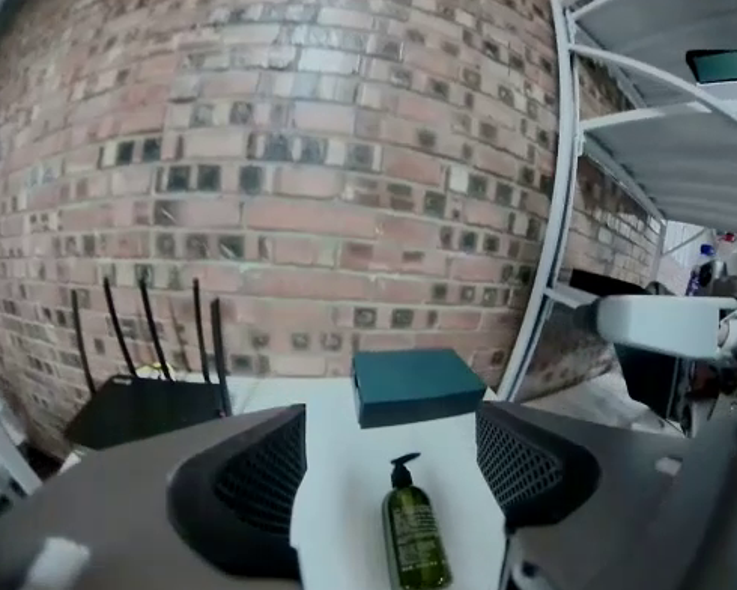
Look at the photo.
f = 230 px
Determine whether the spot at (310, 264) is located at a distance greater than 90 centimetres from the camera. no
